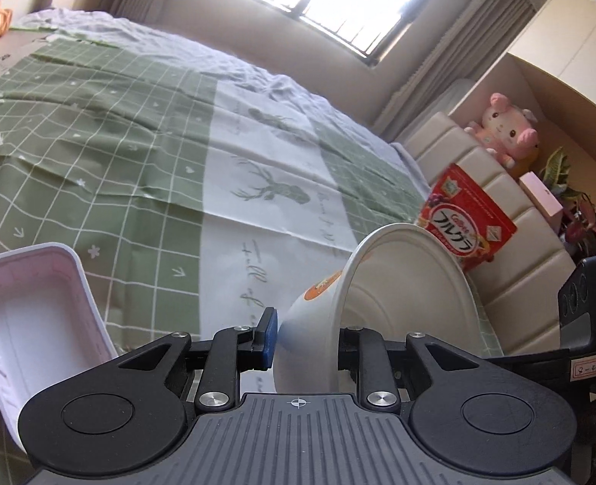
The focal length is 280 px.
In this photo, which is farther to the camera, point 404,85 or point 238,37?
point 404,85

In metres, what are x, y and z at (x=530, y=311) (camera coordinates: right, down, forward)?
(0.690, 0.200, 0.618)

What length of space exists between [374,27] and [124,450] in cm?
233.9

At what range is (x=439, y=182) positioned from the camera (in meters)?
0.611

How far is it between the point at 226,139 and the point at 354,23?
1.833 meters

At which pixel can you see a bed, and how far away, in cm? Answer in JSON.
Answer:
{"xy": [151, 121], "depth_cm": 43.5}

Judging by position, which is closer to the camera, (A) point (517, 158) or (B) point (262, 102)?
(B) point (262, 102)

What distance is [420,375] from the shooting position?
7.5cm

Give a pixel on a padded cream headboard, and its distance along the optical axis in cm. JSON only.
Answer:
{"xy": [523, 262], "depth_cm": 68.9}

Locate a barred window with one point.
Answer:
(350, 22)

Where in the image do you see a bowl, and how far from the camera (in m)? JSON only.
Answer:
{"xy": [377, 300], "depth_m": 0.195}

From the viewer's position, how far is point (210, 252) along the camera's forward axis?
34.0 cm

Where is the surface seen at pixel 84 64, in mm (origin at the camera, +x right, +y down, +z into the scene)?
(-493, -415, 421)

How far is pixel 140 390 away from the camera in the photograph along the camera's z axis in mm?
57

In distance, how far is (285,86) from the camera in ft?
3.170

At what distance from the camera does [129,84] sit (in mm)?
465

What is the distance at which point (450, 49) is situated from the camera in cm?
150.5

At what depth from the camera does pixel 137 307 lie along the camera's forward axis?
0.804ft

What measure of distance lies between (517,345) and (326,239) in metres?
0.683

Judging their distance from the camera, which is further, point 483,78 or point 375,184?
point 483,78

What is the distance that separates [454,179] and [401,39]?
172.6cm
